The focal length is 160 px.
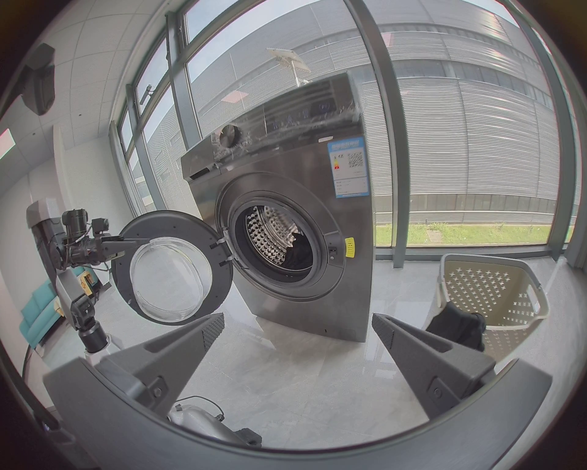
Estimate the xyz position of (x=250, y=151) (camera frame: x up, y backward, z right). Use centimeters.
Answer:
(19.2, -33.5, -9.9)

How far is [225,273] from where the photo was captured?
22.09 inches

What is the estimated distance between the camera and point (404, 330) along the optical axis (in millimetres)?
65

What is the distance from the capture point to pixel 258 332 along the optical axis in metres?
0.709

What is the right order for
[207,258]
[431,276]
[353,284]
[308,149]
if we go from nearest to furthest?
[308,149], [353,284], [207,258], [431,276]

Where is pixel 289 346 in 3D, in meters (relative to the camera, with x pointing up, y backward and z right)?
(-0.499, -0.614, -0.021)

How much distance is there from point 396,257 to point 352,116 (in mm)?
854

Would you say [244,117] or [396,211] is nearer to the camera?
[244,117]

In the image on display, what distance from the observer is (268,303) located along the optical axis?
2.140 feet

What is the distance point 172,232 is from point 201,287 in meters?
0.220

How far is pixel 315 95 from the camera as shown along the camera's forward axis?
0.758ft

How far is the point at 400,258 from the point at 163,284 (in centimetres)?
114.4

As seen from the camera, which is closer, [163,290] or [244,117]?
[244,117]

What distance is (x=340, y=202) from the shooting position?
316 millimetres

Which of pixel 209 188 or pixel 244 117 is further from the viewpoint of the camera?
pixel 209 188

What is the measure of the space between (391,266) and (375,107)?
918 mm

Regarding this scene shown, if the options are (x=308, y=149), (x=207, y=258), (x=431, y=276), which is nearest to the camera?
(x=308, y=149)

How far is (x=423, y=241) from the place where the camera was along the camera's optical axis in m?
0.842

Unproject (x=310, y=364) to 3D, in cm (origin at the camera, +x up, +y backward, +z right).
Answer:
(-51.8, -52.0, 6.5)

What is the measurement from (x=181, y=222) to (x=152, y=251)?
143mm

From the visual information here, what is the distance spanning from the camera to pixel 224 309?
2.937ft

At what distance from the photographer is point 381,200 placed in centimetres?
83.7

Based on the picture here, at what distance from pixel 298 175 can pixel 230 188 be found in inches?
8.72
